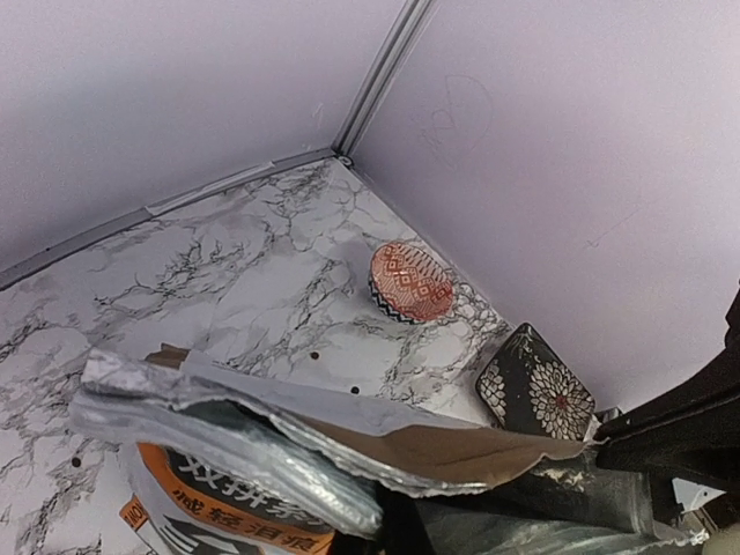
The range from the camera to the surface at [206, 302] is 16.1 inches.
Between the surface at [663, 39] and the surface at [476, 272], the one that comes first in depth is the surface at [663, 39].
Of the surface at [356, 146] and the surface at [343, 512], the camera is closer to the surface at [343, 512].
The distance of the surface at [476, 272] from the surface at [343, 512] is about 25.3 inches.
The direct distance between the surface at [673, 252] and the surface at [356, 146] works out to 23.1 inches.
